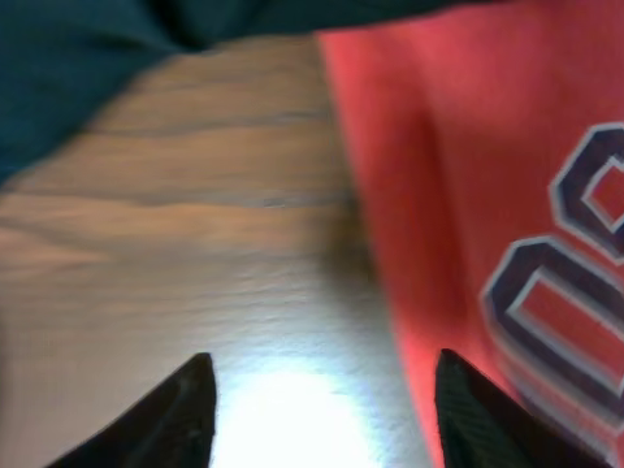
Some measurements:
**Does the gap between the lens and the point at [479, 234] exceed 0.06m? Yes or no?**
yes

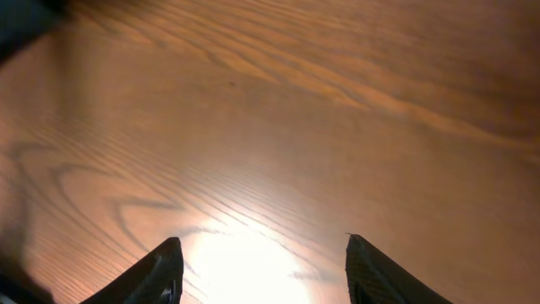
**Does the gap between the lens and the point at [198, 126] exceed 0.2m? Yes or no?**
yes

